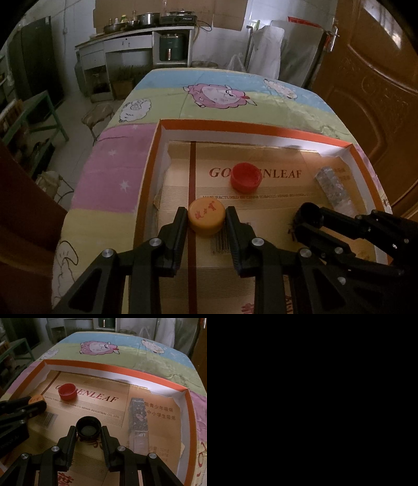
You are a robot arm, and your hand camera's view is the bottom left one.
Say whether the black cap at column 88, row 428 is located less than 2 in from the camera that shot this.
No
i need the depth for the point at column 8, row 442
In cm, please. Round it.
5 cm.
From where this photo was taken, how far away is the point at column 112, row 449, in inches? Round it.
Approximately 3 in.
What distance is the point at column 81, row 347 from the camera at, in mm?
Depth: 279 mm.
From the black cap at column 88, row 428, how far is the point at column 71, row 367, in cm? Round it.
It comes to 13 cm.
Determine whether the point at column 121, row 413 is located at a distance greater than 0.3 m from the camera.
No
